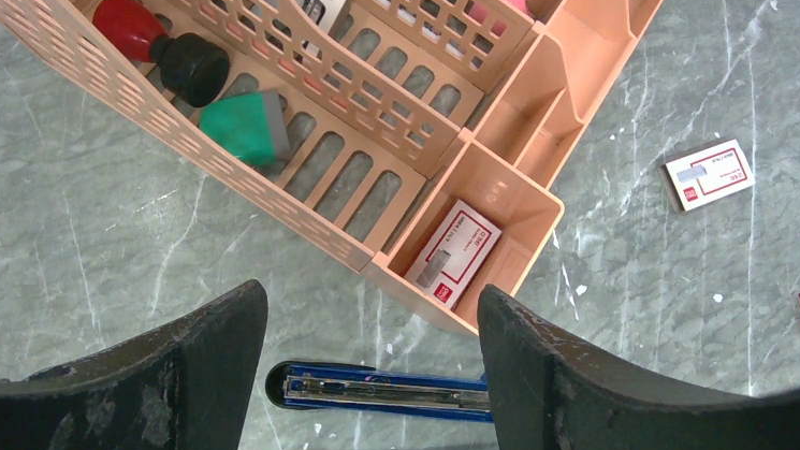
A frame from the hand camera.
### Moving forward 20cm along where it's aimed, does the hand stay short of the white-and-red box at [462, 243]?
no

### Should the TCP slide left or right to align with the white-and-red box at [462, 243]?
right

